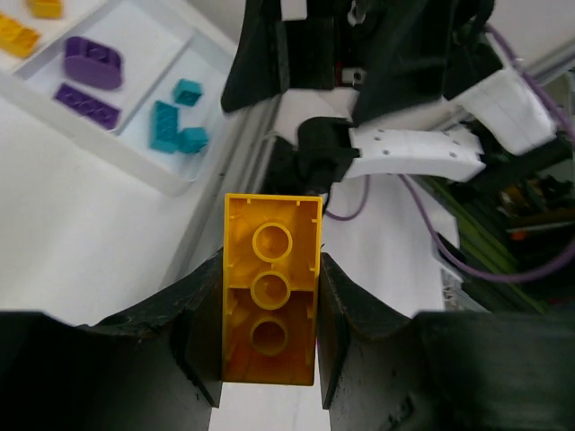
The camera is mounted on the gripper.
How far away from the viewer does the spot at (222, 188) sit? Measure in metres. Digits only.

0.517

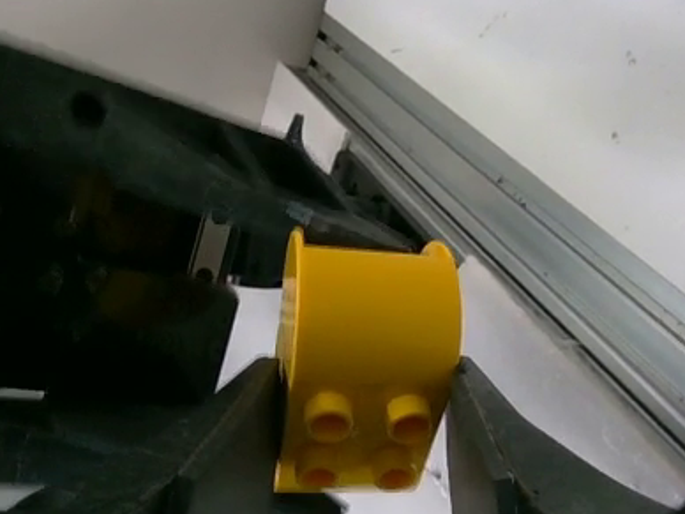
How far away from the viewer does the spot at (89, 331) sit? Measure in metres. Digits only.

0.196

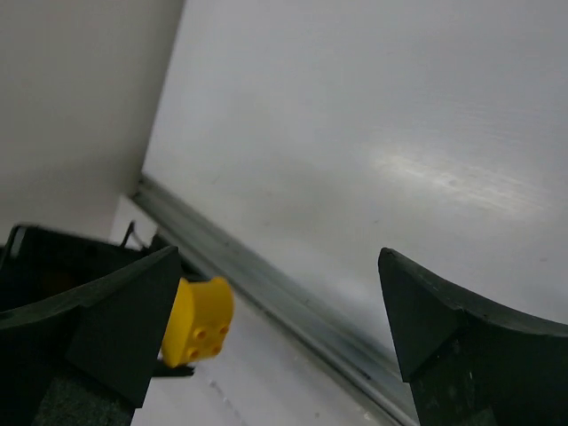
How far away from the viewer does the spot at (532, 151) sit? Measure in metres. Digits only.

0.273

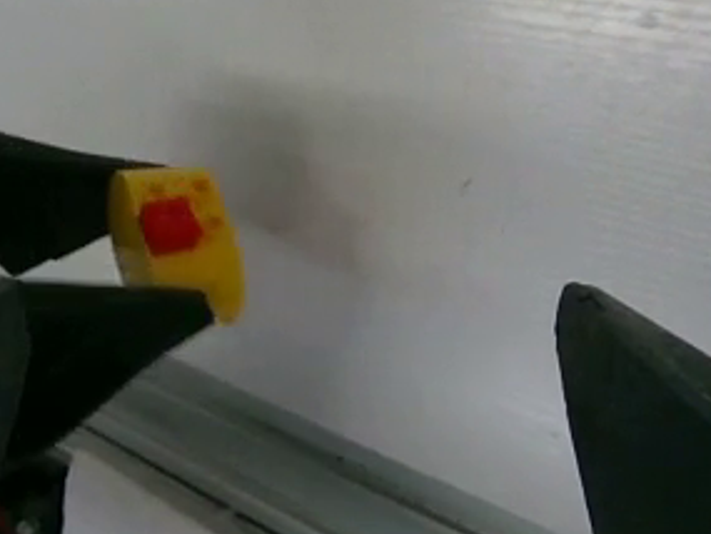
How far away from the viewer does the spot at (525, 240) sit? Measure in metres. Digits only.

0.329

